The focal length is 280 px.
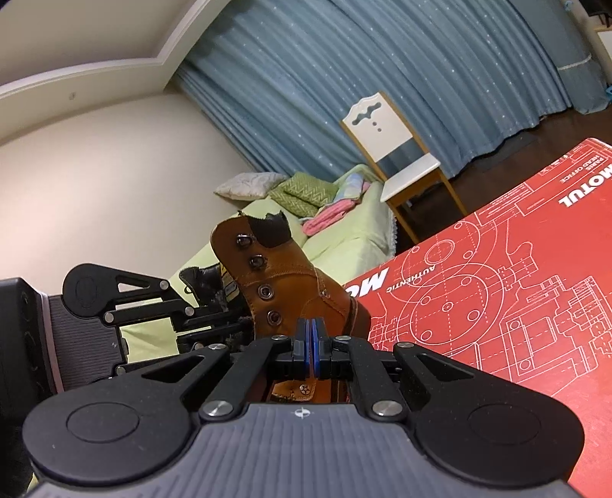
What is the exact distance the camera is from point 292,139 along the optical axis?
234.2cm

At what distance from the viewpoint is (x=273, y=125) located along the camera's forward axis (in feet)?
7.635

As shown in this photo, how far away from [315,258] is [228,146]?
1.603 metres

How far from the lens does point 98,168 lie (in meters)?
1.448

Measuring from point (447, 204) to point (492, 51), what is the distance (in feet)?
4.530

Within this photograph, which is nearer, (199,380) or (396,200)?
(199,380)

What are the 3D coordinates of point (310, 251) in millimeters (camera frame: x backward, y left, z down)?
(-1796, -38, -57)

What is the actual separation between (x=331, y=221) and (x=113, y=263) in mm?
1388

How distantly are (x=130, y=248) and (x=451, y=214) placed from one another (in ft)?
6.576

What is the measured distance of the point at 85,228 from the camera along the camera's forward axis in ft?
4.154

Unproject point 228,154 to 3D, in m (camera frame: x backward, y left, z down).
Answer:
(-2.459, 0.697, -0.976)

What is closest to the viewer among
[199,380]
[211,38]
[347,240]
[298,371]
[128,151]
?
[199,380]

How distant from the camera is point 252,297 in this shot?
209 mm

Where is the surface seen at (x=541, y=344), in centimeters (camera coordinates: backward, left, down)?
(-14.1, -16.6, 5.9)

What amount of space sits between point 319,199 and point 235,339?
6.082ft

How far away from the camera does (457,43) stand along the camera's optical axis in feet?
4.881

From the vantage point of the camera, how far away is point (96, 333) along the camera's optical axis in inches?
6.24

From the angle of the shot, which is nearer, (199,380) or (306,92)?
(199,380)

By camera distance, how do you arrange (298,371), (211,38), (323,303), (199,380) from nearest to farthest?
1. (199,380)
2. (298,371)
3. (323,303)
4. (211,38)

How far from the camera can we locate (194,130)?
226.4 cm

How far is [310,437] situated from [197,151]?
99.10 inches

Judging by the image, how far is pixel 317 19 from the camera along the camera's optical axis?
1695 mm
